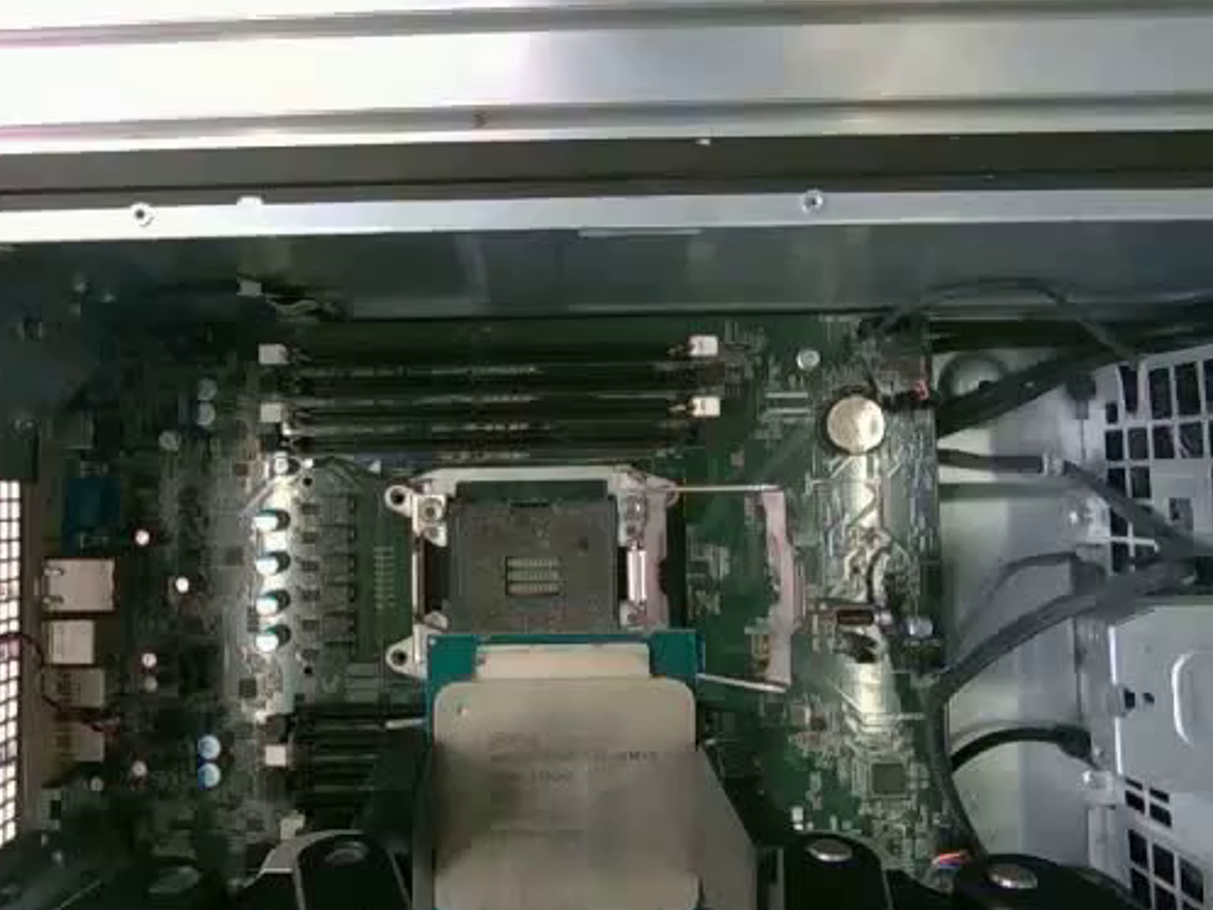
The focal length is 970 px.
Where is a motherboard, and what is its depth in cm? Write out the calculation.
Location: (306, 496)
Edges: (46, 601), (937, 591)
Size in pixels = √((937 − 46)² + (601 − 591)²) = 891 px
Real size ≈ 30.0 cm
Distance from the camera = focal length × real size / size in pixels = 970 × 30.0 / 891 = 32.7 cm
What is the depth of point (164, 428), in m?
0.35
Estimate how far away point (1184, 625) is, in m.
0.25
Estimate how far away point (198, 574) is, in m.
0.34
